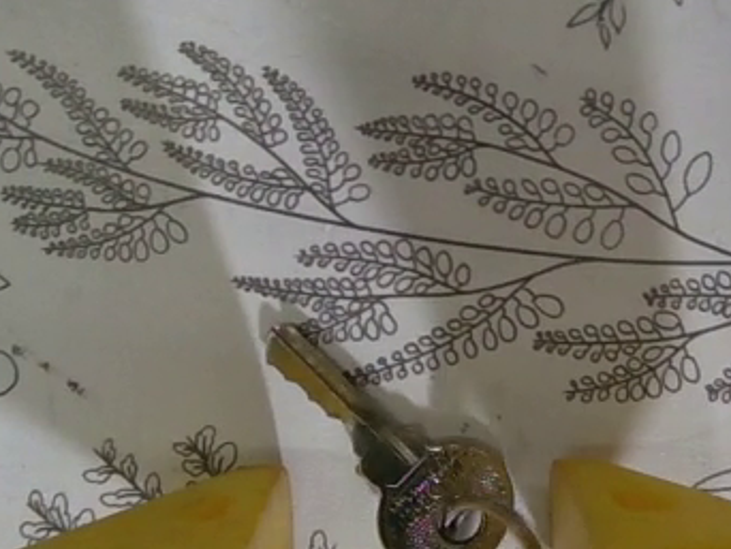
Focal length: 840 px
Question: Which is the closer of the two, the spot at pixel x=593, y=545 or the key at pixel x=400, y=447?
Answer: spot at pixel x=593, y=545

